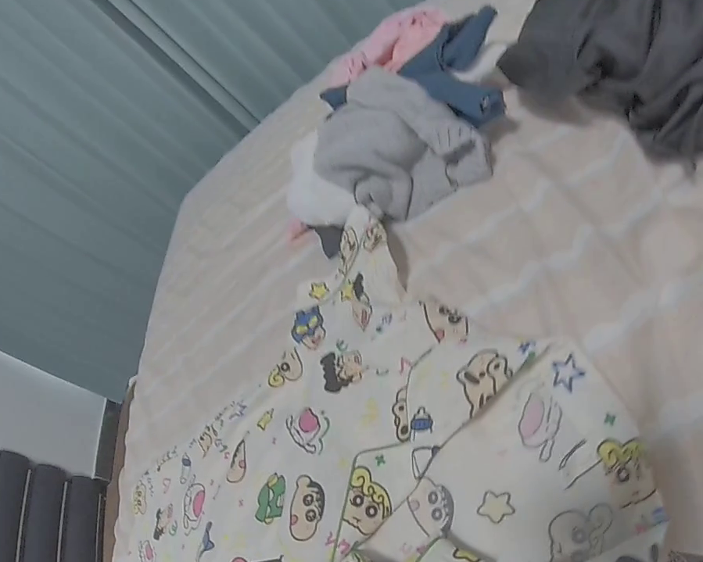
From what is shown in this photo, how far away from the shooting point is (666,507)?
14.5 centimetres

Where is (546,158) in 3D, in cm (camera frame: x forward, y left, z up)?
(36.2, -18.1, 12.6)

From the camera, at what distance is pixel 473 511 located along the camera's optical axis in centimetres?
21.8

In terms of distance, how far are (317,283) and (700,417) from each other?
39.4 centimetres

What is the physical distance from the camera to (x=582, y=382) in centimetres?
20.9

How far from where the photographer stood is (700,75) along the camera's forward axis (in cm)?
20.1

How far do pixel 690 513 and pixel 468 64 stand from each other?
475 millimetres

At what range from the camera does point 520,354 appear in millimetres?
239

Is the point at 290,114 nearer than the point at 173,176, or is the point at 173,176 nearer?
the point at 290,114

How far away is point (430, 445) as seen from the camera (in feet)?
0.859

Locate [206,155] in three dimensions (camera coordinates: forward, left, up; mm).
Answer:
(1523, 541, 464)

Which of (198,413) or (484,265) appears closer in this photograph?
(484,265)

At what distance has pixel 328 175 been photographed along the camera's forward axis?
0.449 meters

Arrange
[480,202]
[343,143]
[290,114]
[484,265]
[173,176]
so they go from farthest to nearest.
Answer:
[173,176], [290,114], [343,143], [480,202], [484,265]

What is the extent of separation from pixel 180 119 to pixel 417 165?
4.174 feet

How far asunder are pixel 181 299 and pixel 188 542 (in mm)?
518

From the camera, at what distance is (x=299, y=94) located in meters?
1.149

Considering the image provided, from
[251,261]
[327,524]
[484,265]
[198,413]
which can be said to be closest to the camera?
[327,524]

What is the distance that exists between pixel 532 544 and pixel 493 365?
0.117m

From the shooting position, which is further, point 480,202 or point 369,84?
point 369,84

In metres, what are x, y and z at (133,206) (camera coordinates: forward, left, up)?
(1.594, 0.865, 0.309)

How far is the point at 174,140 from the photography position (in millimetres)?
1465

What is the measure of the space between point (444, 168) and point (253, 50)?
1169 millimetres
